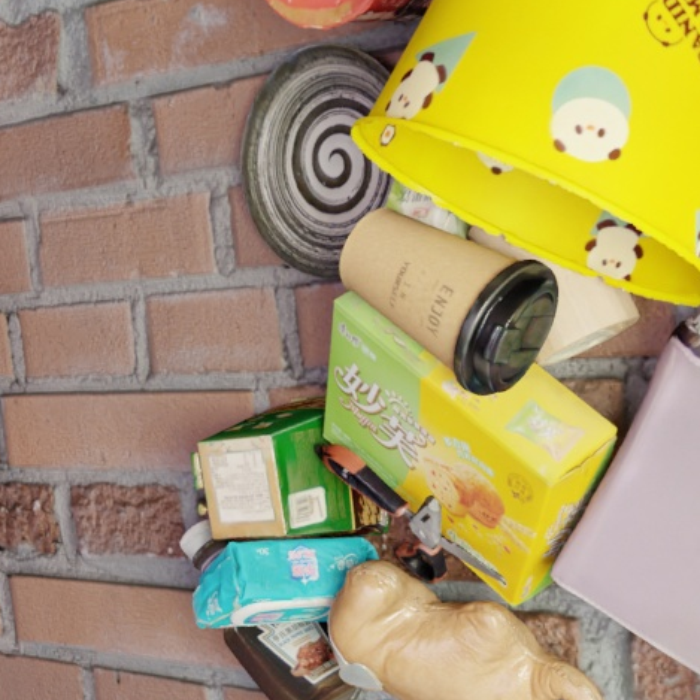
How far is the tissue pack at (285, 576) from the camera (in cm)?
107.1
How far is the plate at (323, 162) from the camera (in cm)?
105.6
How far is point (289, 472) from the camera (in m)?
1.024
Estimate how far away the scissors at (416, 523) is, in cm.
98.1
